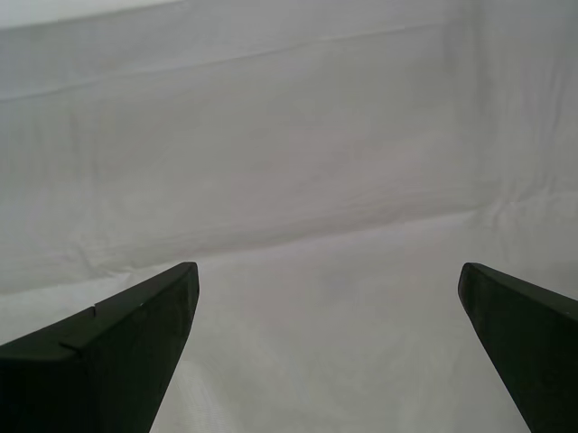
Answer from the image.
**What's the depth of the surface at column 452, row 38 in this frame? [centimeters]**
Around 30.2 centimetres

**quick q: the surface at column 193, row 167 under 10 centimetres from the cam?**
No

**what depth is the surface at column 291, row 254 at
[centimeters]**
Around 28.1 centimetres

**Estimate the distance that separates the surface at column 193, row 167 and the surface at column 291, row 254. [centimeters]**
Around 10.9 centimetres

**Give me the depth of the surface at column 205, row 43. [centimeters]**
Around 31.1 centimetres

